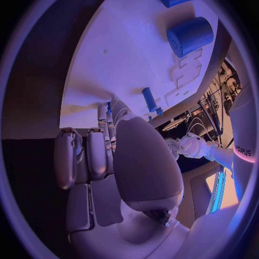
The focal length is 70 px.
Q1. In this picture, how far from the camera is the peg at pixel (149, 99)? Answer in millimetres. A rough figure will do.
A1. 124 mm

Q2. The spot at (153, 61) — depth? Answer in millimetres. A rough figure will do.
A2. 92 mm

Q3. Which one is more distant from the lens: the spot at (117, 62) or the spot at (131, 94)?
A3. the spot at (131, 94)

Q4. Find the distance between the spot at (102, 65) and the camera. Answer in millimetres. A rough figure will do.
A4. 71 mm

Q5. Compared to the spot at (131, 67), how much farther from the lens is the spot at (145, 93)? Answer in millimetres. A rough figure will do.
A5. 40 mm

Q6. Checking: how far is the peg at pixel (149, 99) from the spot at (169, 80)? Answer in millimetres. A rough figure will do.
A6. 78 mm

Q7. What distance separates the spot at (169, 80) from the camera? Answer in millimetres. A rough figure will do.
A7. 141 mm

Q8. What distance separates the spot at (131, 94) from the spot at (153, 61)? Answer in millimetres. A rough figure will do.
A8. 66 mm

